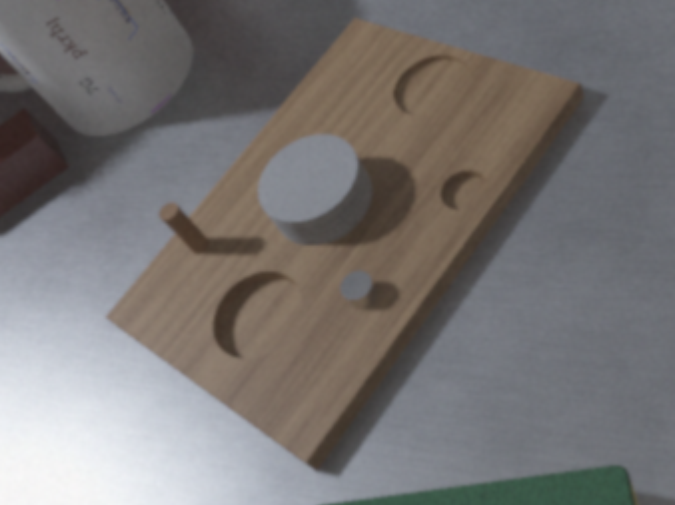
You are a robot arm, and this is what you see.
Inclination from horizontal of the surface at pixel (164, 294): 0 degrees
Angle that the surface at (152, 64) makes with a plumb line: 0 degrees
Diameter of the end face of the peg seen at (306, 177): 2in
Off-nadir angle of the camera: 40 degrees
